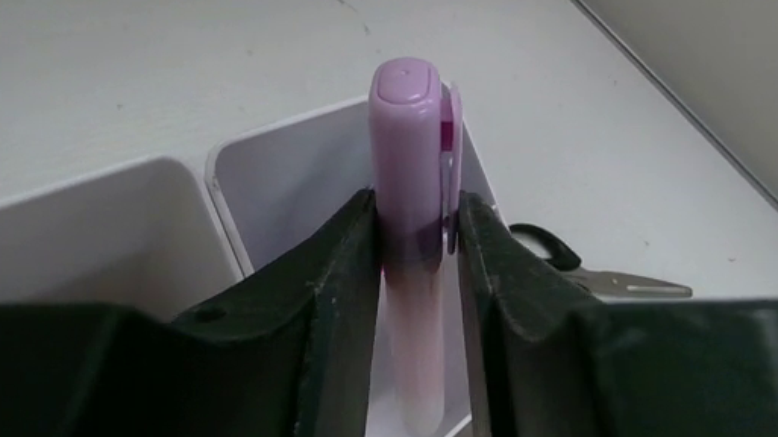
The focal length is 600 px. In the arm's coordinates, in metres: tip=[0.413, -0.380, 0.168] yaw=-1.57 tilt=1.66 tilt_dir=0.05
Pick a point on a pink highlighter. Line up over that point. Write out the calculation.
Pink highlighter: at (413, 113)
Going straight down, the gripper lands at: (275, 408)
Error right in the picture: about -0.017 m, after correcting for the viewing angle (in raw pixels, the point is right of the landing spot)
Error up in the picture: about -0.010 m, after correcting for the viewing angle (in raw pixels, the point is above the landing spot)
Picture right, in the arm's axes = (cos(yaw), sin(yaw)) = (cos(-1.57), sin(-1.57)) = (0.001, -1.000)
Picture up, in the arm's axes = (-sin(yaw), cos(yaw)) = (1.000, 0.001)
Move = error right * picture right + error up * picture up = -0.017 * (0.001, -1.000) + (-0.010) * (1.000, 0.001) = (-0.010, 0.017) m
Goal = tip + move = (0.413, -0.380) + (-0.010, 0.017) = (0.403, -0.363) m
Distance to move = sqrt((-0.010)^2 + 0.017^2) = 0.01972 m
Lined up before moving (within 0.02 m)? 0.01972 < 0.02, so yes
